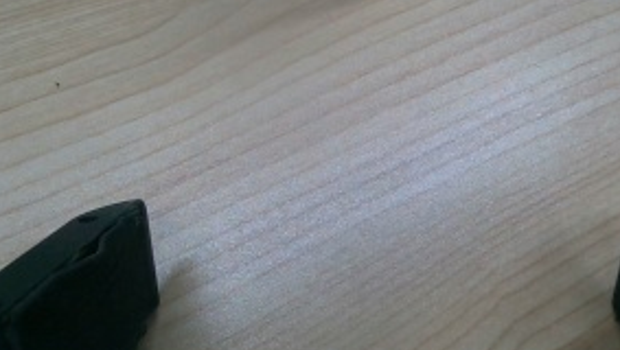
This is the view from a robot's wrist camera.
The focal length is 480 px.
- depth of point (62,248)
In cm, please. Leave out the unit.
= 7.0
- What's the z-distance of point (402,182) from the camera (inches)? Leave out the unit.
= 4.3
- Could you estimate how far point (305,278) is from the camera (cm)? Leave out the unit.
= 10.0
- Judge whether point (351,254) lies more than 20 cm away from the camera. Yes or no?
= no
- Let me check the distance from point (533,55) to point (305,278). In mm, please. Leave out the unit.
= 85
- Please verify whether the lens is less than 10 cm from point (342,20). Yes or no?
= no
